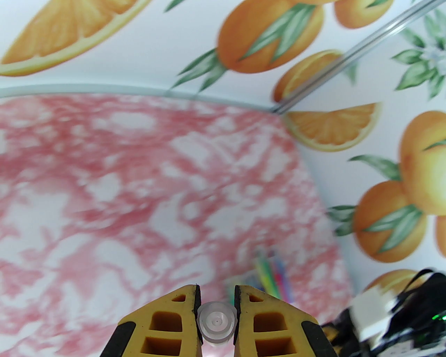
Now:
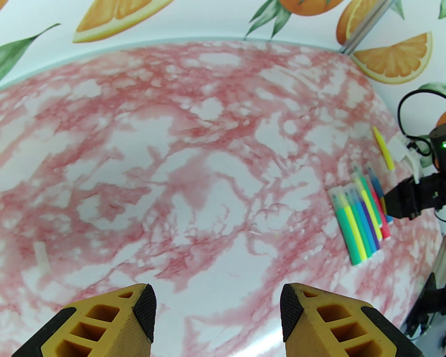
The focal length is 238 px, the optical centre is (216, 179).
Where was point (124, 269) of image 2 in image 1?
[28, 343]
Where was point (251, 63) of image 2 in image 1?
[164, 129]
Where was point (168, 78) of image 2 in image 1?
[71, 143]
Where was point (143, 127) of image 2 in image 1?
[39, 202]
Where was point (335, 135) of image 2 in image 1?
[241, 217]
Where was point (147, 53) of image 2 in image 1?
[59, 105]
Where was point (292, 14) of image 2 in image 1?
[228, 71]
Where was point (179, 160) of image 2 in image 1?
[70, 246]
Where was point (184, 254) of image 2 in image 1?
[76, 338]
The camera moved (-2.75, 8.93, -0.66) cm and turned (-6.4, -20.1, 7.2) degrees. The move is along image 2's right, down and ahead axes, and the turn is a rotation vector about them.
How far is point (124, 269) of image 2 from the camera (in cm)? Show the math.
In image 1: (28, 343)
Lens distortion: too large to triangulate
Depth: about 22.1 cm
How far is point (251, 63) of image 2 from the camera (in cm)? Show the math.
In image 1: (164, 129)
Lens distortion: too large to triangulate
Depth: about 40.9 cm
